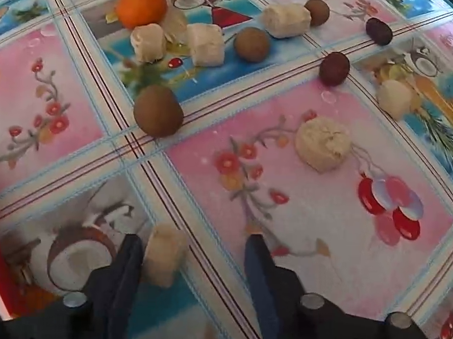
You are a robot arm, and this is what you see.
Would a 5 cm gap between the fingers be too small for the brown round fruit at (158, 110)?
no
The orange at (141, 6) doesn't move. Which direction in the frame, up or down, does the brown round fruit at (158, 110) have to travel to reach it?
up
